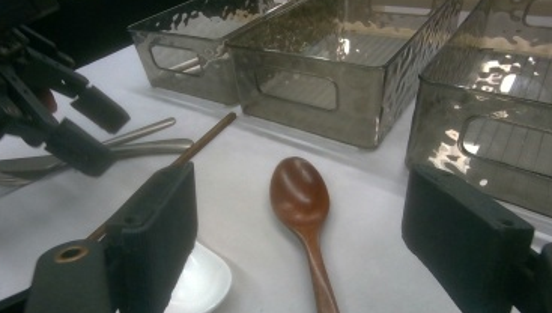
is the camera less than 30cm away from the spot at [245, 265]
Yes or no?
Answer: yes
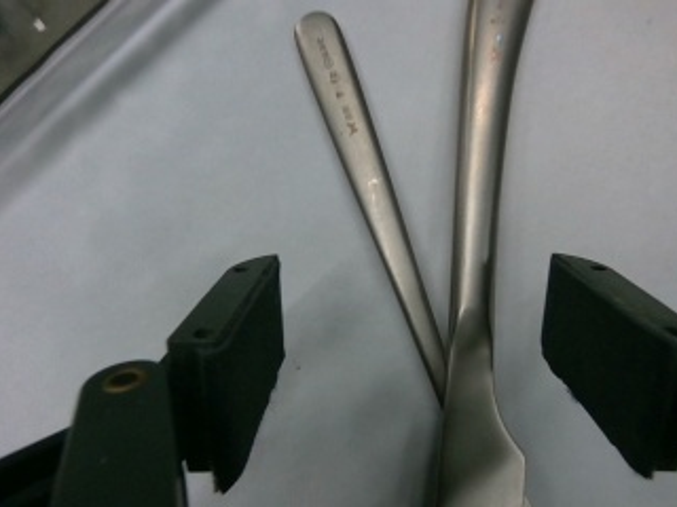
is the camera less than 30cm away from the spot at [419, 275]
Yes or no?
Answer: yes
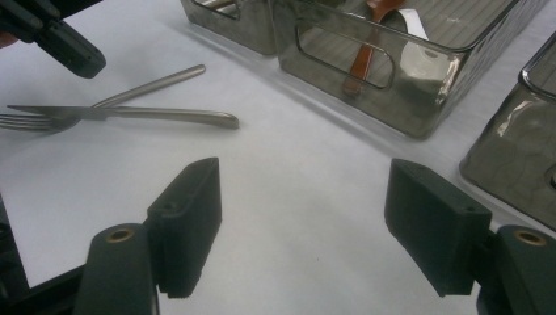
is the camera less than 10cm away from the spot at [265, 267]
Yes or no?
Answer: no
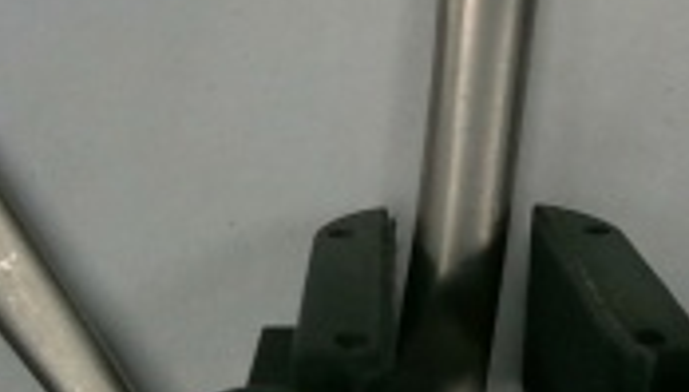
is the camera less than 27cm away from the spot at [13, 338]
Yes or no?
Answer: yes
